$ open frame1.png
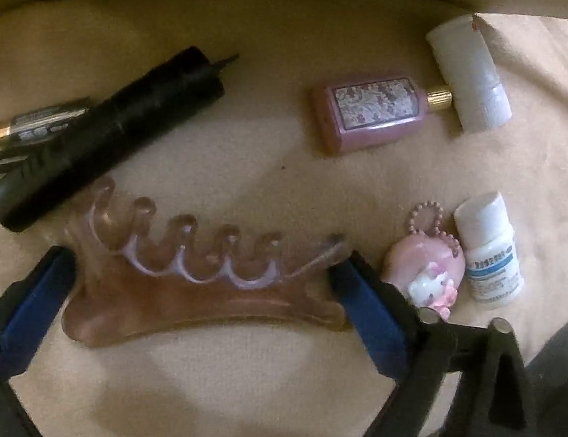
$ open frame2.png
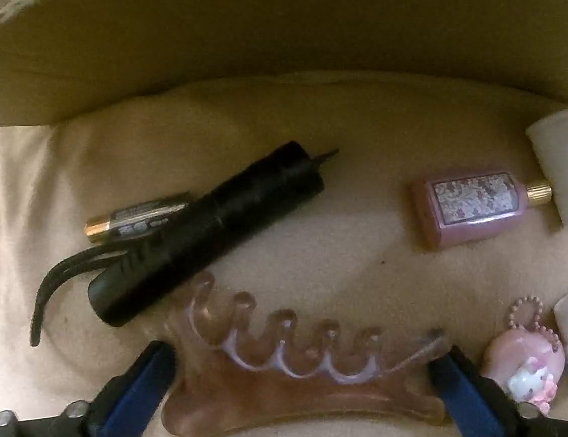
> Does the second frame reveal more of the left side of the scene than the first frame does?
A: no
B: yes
B
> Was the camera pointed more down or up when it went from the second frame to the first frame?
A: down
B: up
A
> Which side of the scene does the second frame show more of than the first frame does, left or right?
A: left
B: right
A
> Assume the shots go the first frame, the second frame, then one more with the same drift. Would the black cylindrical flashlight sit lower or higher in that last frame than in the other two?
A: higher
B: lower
B
